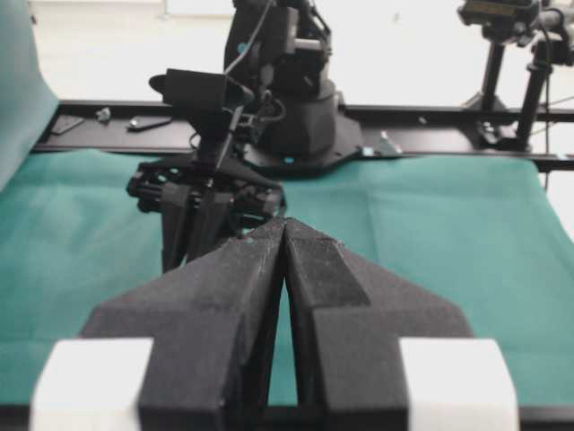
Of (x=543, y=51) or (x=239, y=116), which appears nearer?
(x=239, y=116)

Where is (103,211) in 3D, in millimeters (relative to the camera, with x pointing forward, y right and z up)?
(601, -183, 0)

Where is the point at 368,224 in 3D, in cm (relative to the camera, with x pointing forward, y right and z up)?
(59.0, 9.4, -1.4)

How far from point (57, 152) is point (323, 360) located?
0.695 meters

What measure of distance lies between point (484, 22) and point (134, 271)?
18.47 inches

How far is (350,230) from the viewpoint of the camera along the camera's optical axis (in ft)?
1.909

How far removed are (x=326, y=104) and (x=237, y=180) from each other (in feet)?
0.857

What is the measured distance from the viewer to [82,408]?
5.1cm

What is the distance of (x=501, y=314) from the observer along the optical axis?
19.41 inches

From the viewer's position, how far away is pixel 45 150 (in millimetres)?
695

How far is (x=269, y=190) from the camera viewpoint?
17.67 inches

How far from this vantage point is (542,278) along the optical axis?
530 millimetres

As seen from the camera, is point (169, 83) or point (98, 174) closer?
point (169, 83)

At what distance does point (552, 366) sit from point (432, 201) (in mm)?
226

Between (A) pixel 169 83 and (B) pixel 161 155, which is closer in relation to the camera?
(A) pixel 169 83

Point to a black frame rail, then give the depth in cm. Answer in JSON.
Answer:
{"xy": [447, 117], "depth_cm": 79.9}

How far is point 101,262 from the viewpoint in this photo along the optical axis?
538 millimetres

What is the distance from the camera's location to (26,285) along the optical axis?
51.0 centimetres
